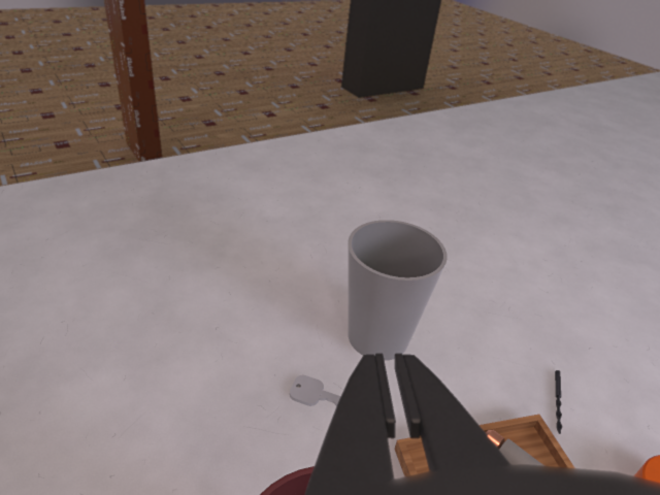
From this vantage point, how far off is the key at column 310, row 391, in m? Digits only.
0.407
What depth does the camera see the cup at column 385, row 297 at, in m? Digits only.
0.389
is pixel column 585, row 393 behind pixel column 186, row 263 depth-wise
No.
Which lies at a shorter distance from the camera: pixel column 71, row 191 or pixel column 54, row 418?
pixel column 54, row 418
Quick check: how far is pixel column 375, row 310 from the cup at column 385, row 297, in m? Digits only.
0.019
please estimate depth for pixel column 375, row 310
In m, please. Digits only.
0.402
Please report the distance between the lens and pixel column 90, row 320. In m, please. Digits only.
0.451
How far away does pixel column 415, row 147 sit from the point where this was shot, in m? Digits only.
0.803
